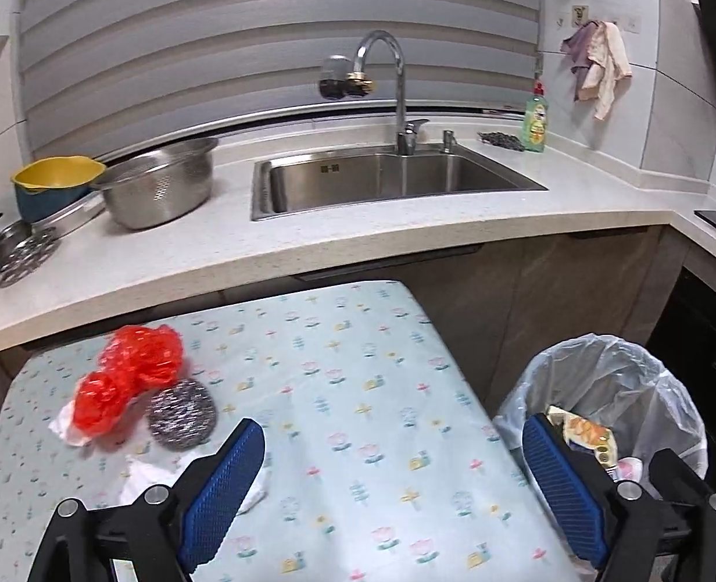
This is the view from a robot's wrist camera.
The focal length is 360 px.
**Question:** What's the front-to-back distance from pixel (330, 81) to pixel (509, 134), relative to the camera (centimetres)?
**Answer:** 40.3cm

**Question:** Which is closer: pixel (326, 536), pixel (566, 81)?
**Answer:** pixel (326, 536)

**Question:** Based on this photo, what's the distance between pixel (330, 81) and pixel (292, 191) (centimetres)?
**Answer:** 32.9cm

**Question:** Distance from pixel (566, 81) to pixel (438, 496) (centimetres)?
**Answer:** 120.8cm

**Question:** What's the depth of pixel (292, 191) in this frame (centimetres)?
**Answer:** 89.3cm

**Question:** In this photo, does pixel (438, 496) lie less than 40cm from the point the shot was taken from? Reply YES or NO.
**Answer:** YES

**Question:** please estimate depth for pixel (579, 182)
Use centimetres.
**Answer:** 71.0cm

